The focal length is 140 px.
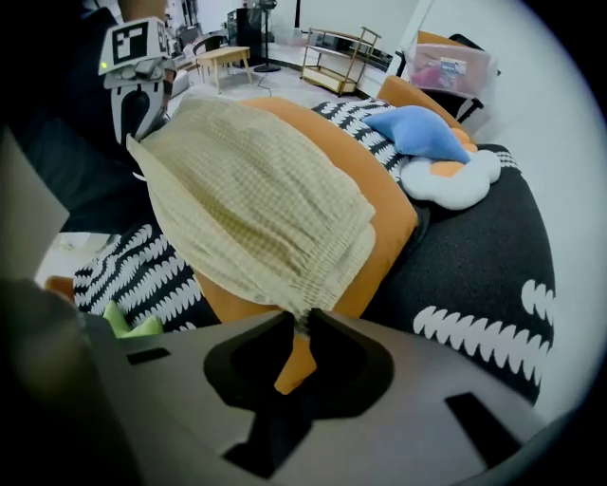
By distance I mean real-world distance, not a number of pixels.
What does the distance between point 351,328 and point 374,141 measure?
507mm

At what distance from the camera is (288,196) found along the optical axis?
0.416 ft

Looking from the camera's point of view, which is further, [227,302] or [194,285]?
[194,285]

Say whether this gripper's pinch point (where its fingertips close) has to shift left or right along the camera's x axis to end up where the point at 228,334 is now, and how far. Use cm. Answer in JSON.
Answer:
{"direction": "left", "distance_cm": 2.9}

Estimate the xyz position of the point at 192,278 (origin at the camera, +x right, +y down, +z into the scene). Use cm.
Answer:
(-20.9, 7.1, 22.5)

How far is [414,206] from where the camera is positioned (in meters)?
0.325

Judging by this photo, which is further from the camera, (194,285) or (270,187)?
(194,285)

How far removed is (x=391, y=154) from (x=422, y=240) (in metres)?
0.289

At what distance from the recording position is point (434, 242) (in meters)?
0.241

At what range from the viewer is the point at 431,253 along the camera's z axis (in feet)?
0.746

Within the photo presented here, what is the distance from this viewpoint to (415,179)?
1.033 feet

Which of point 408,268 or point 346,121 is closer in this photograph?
point 408,268

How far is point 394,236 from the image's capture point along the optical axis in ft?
0.688

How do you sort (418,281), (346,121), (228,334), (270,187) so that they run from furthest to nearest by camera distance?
(346,121), (418,281), (270,187), (228,334)

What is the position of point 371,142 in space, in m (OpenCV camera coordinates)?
(0.207, -0.297, 0.362)

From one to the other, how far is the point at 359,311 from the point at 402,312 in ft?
0.253

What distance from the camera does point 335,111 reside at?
39.0cm

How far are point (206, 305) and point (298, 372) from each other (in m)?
0.196

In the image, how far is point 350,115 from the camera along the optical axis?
1.230 ft

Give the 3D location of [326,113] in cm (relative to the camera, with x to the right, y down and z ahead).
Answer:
(8.2, -44.5, 40.1)

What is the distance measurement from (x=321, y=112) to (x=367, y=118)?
0.165 meters

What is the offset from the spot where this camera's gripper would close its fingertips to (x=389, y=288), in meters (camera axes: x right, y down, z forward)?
(0.169, 0.036, 0.132)

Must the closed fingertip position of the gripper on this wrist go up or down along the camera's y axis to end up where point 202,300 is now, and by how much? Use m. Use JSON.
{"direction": "down", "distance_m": 0.057}

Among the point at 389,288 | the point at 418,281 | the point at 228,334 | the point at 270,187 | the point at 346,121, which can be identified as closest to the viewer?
the point at 228,334

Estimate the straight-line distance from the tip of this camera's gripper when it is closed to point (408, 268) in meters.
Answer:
0.257

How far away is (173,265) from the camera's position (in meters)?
0.226

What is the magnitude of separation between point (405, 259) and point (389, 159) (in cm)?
30.5
